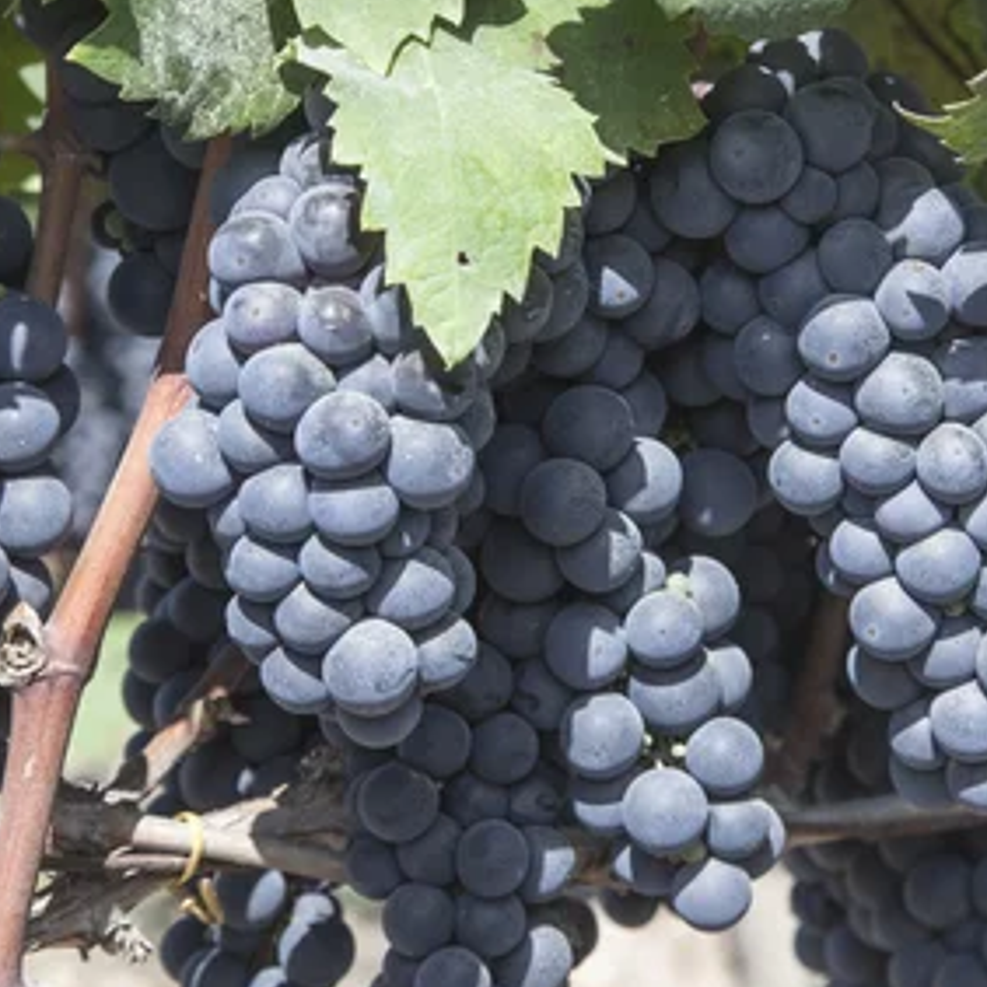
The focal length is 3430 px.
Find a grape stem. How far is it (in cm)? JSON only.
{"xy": [57, 190], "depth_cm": 59.2}
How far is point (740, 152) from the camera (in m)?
0.57
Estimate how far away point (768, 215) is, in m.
0.58
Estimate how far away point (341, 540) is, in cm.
53.7
